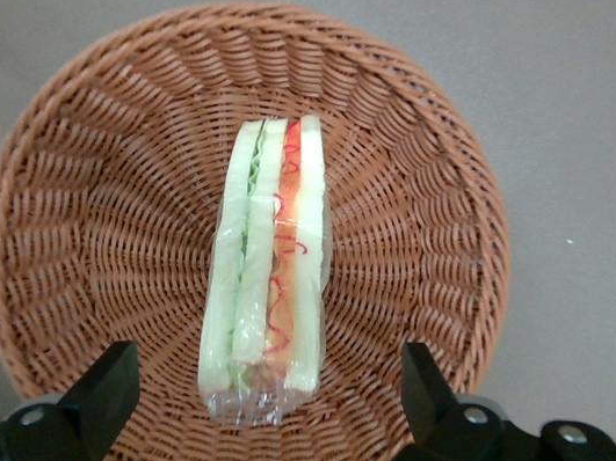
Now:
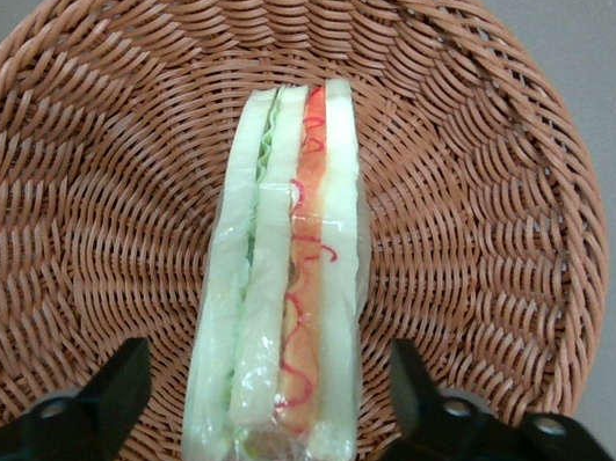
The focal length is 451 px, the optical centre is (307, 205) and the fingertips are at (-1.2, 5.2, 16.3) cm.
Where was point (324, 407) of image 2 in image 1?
[297, 352]
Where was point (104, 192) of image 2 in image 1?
[119, 199]
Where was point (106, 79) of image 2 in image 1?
[125, 109]
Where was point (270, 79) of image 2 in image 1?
[257, 111]
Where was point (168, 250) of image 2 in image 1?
[172, 247]
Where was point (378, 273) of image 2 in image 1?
[341, 267]
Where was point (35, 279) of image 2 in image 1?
[60, 270]
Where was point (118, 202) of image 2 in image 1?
[131, 207]
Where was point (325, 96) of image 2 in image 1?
[300, 129]
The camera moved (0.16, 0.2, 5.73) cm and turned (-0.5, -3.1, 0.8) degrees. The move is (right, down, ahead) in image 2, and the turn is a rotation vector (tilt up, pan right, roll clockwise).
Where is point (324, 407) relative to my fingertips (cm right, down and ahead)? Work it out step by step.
In image 1: (297, 352)
Lens distortion: small
With the camera's turn undone = (297, 352) rotated by (0.5, 3.1, -0.8) degrees = (323, 348)
Parallax in y = 348 - 407 = -59 px
Pixels from centre = 348 - 205 = 143 px
Depth = (focal length · move down - pixels from centre · move ahead) / parallax = (451 · 0.2 - 143 · 5.73) / (-59) = (90.2 - 819.39) / (-59) = -729.19 / (-59) = 12.4 cm
Right of the camera = (x - centre x) · depth / focal length = (324 - 307) · 12.4 / 451 = 0.5 cm
Down from the camera = (y - centre y) · depth / focal length = (407 - 205) · 12.4 / 451 = 5.6 cm
From the fingertips = (right, down, depth) - fingertips = (0.5, 5.6, 12.4) - (-1.2, 5.2, 16.3) = (1.7, 0.4, -3.9) cm
Between the fingers? maybe
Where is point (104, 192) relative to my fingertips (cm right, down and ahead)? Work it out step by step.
In image 1: (119, 199)
Lens distortion: small
With the camera's turn undone = (119, 199) rotated by (0.5, 3.1, -0.8) degrees = (147, 198)
Parallax in x = 147 - 104 = 43 px
Pixels from centre = 147 - 307 = -160 px
Depth = (focal length · move right - pixels from centre · move ahead) / parallax = (451 · 0.16 - (-160) · 5.73) / 43 = (72.16 - (-916.8)) / 43 = 988.96 / 43 = 23.0 cm
Right of the camera = (x - centre x) · depth / focal length = (104 - 307) · 23.0 / 451 = -10.4 cm
Down from the camera = (y - centre y) · depth / focal length = (192 - 205) · 23.0 / 451 = -0.7 cm
From the fingertips = (right, down, depth) - fingertips = (-10.4, -0.7, 23.0) - (-1.2, 5.2, 16.3) = (-9.2, -5.9, 6.7) cm
Between the fingers? no
